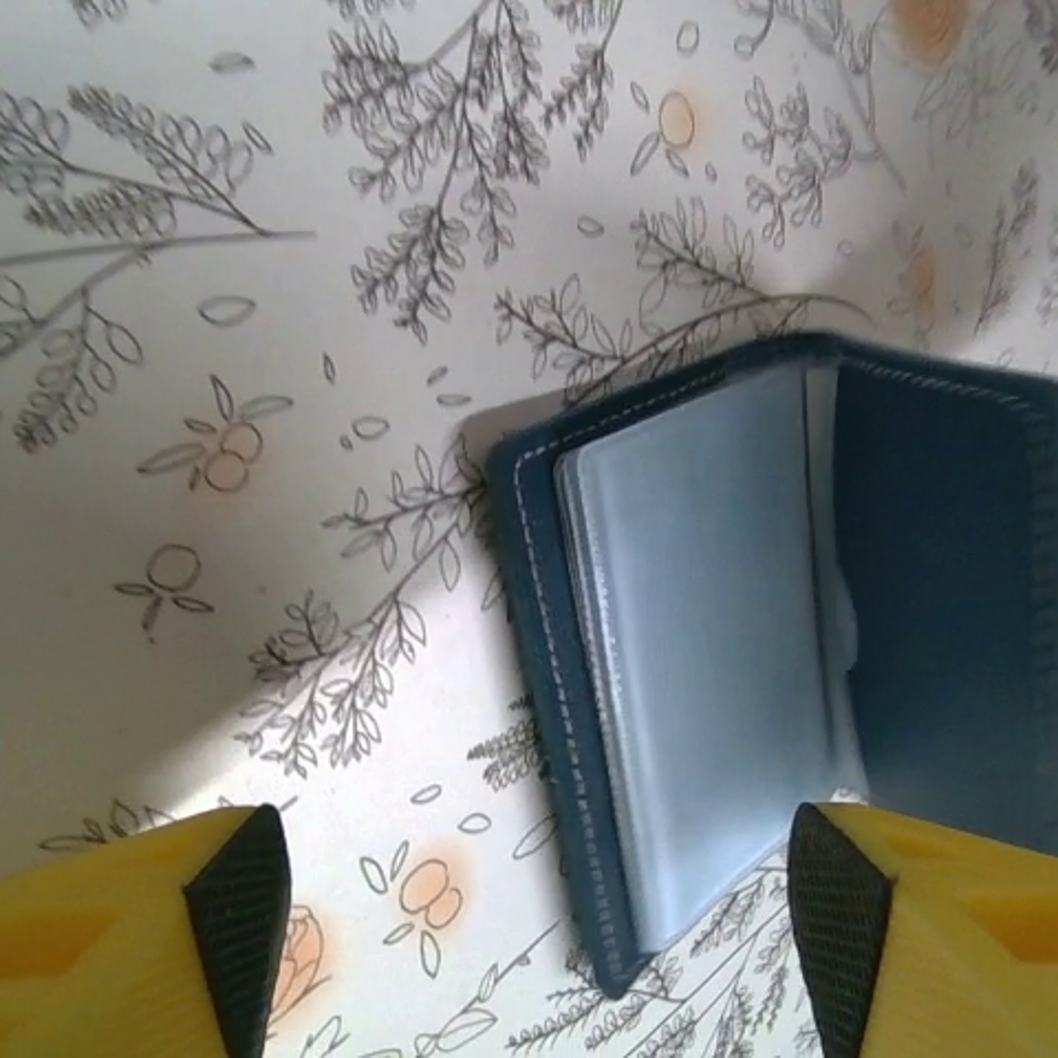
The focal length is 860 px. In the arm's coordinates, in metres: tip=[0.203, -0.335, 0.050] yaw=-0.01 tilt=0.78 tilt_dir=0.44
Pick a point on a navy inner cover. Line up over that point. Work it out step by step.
Navy inner cover: pixel (957, 616)
Spot straight below the gripper: (367, 749)
Offset right in the picture ≈ 0.100 m
Offset up in the picture ≈ 0.008 m
Picture right, in the arm's axes = (cos(yaw), sin(yaw)) = (cos(-0.01), sin(-0.01)) = (1.000, -0.010)
Picture up, in the arm's axes = (-sin(yaw), cos(yaw)) = (0.010, 1.000)
Move = offset right × picture right + offset up × picture up = 0.100 × (1.000, -0.010) + 0.008 × (0.010, 1.000) = (0.100, 0.007) m
Target = tip + move = (0.203, -0.335) + (0.100, 0.007) = (0.303, -0.328) m
Length of the move = √(0.100² + 0.007²) = 0.100 m
Lined up to begin with (within 0.02 m)? 0.100 ≥ 0.02, so no
